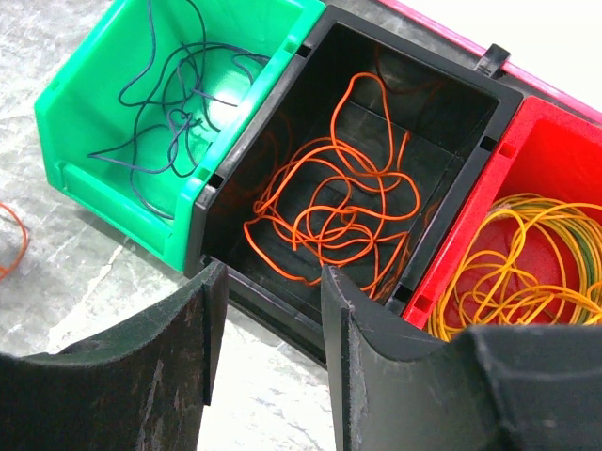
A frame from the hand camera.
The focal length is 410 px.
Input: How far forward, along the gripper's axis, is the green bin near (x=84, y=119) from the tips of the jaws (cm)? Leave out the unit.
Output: 14
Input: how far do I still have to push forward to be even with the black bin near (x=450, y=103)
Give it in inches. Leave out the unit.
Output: 5
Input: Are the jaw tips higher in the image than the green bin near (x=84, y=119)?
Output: no
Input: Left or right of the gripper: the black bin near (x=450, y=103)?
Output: right
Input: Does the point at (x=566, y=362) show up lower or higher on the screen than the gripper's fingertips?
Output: lower
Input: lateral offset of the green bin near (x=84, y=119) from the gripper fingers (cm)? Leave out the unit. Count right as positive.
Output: -13
